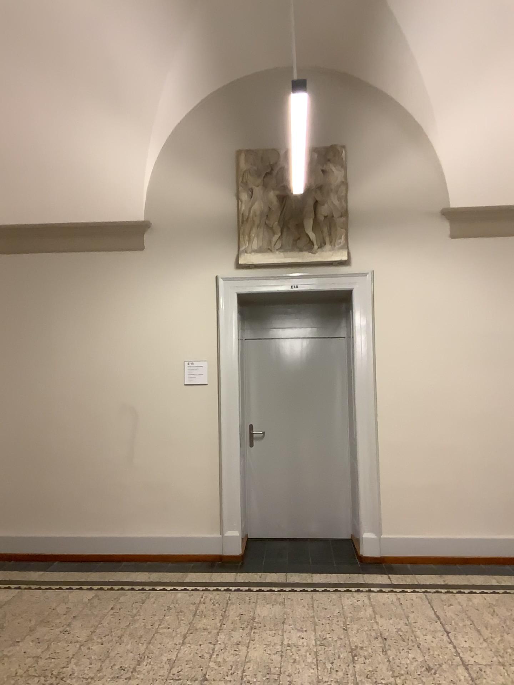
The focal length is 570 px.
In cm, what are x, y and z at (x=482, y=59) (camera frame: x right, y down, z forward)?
(179, -219, 451)

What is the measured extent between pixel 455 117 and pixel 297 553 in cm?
398

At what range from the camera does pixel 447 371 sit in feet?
16.1

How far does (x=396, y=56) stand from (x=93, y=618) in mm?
4869

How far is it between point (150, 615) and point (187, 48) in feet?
14.2

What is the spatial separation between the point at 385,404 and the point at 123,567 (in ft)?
8.55

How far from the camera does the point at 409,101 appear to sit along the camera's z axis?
197 inches

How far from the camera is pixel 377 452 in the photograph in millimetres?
4898

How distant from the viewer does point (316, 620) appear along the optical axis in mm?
3617

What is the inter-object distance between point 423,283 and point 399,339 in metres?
0.54

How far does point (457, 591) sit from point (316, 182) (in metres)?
3.18

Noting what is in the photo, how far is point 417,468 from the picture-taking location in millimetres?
4863

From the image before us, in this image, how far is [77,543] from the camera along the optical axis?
4961 millimetres

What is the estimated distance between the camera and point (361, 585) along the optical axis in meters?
4.18

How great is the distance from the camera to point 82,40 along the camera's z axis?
4535 mm

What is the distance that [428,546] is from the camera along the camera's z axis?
4766 mm

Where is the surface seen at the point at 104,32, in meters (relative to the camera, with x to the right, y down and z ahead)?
(-1.20, -2.40, 4.50)

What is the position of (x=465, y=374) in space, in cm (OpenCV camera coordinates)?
(181, 34, 489)

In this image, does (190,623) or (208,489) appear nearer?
(190,623)
